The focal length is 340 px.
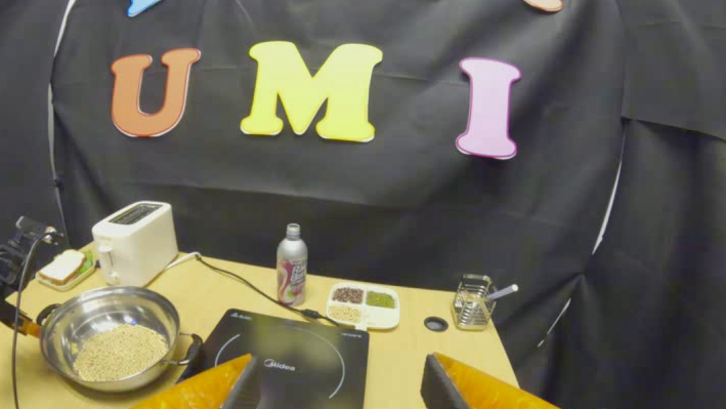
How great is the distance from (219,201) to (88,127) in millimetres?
566

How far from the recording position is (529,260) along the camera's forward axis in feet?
2.898

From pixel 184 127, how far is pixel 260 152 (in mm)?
240

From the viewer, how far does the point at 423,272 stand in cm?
90.4

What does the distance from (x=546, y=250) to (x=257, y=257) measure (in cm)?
85.7

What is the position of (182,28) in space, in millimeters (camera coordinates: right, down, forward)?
(-492, -594, 706)

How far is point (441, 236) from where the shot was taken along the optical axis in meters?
0.873

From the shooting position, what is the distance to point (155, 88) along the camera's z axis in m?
0.749

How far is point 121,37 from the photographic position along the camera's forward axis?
687 mm

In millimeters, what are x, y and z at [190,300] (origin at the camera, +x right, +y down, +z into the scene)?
(-377, 234, 623)

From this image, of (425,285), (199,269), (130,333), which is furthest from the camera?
(425,285)

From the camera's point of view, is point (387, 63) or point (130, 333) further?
point (387, 63)

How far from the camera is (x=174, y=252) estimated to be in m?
0.773

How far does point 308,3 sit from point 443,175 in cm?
64.1

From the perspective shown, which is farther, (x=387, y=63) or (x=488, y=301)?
(x=387, y=63)

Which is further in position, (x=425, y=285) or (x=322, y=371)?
(x=425, y=285)

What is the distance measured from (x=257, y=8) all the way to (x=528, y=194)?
936mm

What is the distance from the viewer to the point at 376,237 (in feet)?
2.879

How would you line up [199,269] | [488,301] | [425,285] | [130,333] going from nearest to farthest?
[130,333], [488,301], [199,269], [425,285]

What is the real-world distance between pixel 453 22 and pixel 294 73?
451mm

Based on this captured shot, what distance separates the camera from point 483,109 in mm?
773

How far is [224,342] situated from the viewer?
1.542 feet

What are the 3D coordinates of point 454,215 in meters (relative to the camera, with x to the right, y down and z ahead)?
(0.244, 0.031, 0.856)
